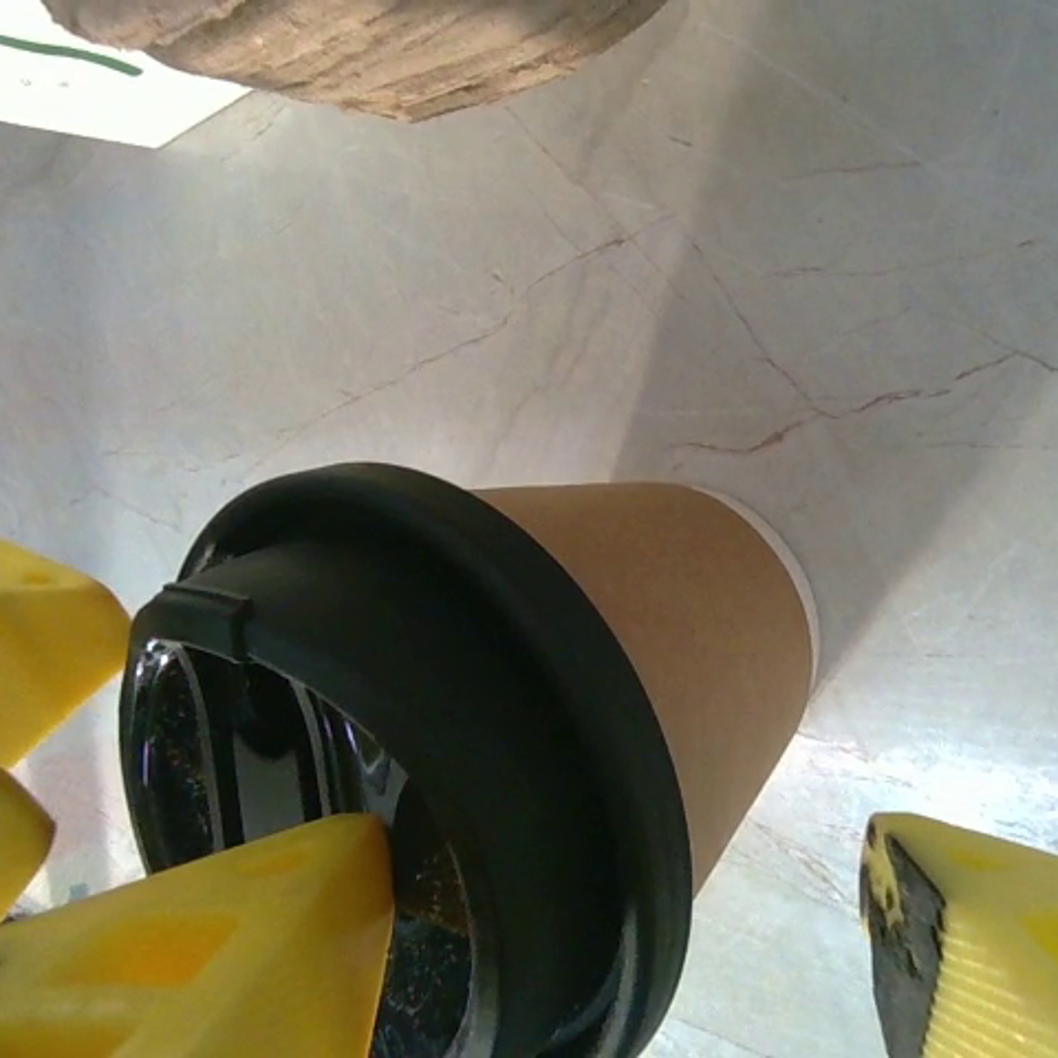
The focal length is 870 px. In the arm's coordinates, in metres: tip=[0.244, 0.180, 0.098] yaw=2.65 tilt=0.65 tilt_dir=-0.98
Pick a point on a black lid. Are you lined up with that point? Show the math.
Black lid: pixel (364, 644)
Spot straight below the gripper: (625, 858)
Error right in the picture ≈ -0.019 m
Error up in the picture ≈ 0.025 m
Picture right, in the arm's axes = (cos(yaw), sin(yaw)) = (cos(2.65), sin(2.65)) = (-0.882, 0.472)
Picture up, in the arm's axes = (-sin(yaw), cos(yaw)) = (-0.472, -0.882)
Move = error right × picture right + error up × picture up = -0.019 × (-0.882, 0.472) + 0.025 × (-0.472, -0.882) = (0.005, -0.031) m
Goal = tip + move = (0.244, 0.180) + (0.005, -0.031) = (0.249, 0.149) m
Distance to move = √(0.005² + (-0.031)²) = 0.031 m
Lined up (within 0.02 m)? 0.031 ≥ 0.02, so no
